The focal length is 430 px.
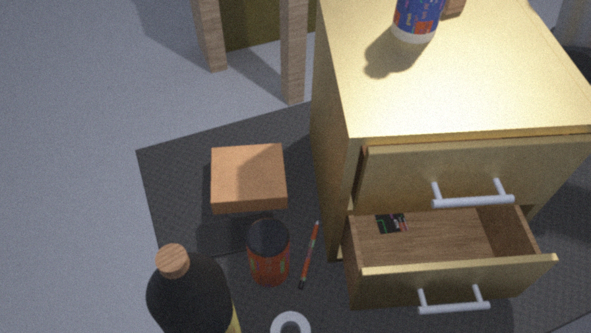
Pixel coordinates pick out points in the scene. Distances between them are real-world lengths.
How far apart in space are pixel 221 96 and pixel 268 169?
159.2cm

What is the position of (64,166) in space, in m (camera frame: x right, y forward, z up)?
(-1.091, 2.014, -0.002)

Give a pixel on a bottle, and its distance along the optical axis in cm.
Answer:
(190, 293), 43.0 cm

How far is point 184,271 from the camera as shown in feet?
1.355

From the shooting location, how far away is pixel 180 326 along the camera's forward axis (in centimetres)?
44.3

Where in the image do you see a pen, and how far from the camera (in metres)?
(308, 256), 0.739 metres

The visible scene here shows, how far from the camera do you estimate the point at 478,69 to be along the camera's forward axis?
557 mm

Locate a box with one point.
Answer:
[248,178]

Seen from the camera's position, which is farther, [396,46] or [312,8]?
[312,8]

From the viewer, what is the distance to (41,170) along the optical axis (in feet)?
6.563

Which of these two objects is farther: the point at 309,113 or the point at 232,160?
the point at 309,113

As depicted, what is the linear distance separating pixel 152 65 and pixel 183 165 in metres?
1.803

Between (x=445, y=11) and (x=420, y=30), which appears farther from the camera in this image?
(x=445, y=11)

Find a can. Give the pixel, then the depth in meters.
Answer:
[268, 252], 0.620 meters

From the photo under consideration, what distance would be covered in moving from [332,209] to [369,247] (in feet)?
0.456

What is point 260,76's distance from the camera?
2420mm

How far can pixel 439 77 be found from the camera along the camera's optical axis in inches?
21.47

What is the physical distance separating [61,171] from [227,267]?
1.606 meters

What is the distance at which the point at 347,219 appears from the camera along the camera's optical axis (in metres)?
0.664

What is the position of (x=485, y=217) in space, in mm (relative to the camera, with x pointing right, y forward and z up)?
(337, 759, -90)

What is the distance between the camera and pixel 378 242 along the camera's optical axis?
74.8 centimetres
